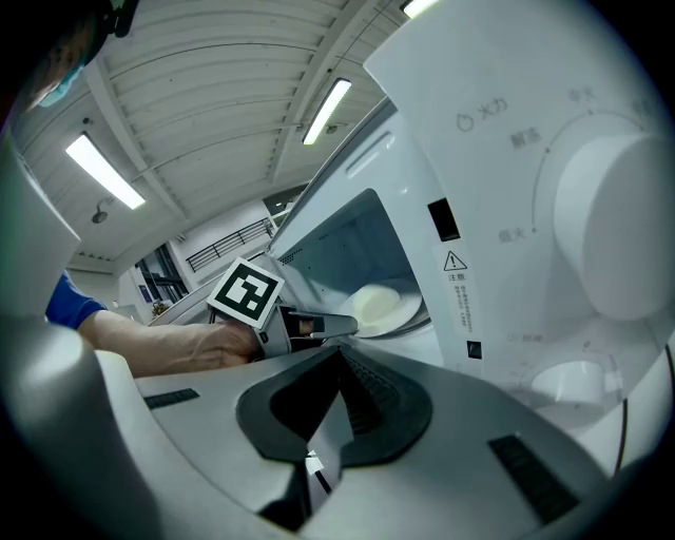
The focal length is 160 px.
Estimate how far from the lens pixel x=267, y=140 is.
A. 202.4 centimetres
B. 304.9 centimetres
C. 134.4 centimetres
A. 202.4 centimetres

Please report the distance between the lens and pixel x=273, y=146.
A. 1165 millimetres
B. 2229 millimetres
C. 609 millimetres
B. 2229 millimetres

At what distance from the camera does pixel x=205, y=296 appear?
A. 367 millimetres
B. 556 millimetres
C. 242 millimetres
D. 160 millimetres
C. 242 millimetres

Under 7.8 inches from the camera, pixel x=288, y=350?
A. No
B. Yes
B. Yes

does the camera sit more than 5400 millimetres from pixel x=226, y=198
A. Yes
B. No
B. No

